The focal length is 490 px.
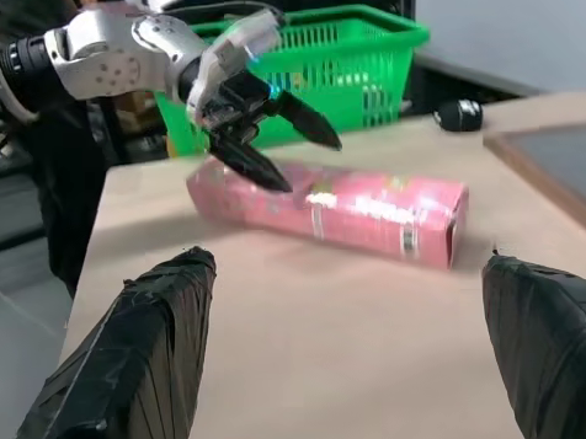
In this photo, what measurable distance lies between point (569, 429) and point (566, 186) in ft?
1.44

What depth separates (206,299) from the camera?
0.10 meters

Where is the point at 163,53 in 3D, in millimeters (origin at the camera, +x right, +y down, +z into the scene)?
(-102, -131, 386)

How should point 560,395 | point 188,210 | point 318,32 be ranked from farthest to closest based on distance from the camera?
point 318,32 → point 188,210 → point 560,395

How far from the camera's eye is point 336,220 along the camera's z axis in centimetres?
40.1

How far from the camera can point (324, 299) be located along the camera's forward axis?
354 millimetres

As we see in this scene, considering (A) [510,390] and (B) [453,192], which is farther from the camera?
(B) [453,192]

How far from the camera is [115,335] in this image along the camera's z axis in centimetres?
6.6

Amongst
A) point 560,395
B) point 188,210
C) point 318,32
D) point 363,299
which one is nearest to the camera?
point 560,395

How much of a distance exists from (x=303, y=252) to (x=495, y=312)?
31.3cm

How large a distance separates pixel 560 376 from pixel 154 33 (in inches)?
15.40

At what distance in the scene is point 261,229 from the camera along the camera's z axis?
44.5 cm

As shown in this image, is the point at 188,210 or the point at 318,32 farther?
the point at 318,32

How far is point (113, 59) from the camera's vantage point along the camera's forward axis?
1.250ft

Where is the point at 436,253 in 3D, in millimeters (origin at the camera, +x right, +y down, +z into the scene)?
(108, 26, 366)

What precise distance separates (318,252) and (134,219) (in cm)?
20.0

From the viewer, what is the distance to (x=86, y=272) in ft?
1.35

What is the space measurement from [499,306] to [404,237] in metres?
0.29

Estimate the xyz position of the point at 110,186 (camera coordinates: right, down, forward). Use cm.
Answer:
(-21.3, -3.8, 56.7)

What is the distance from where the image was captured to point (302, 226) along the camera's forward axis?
16.55 inches

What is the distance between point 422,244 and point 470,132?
30.9 centimetres

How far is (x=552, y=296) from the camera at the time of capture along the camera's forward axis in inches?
2.95

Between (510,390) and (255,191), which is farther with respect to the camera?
(255,191)
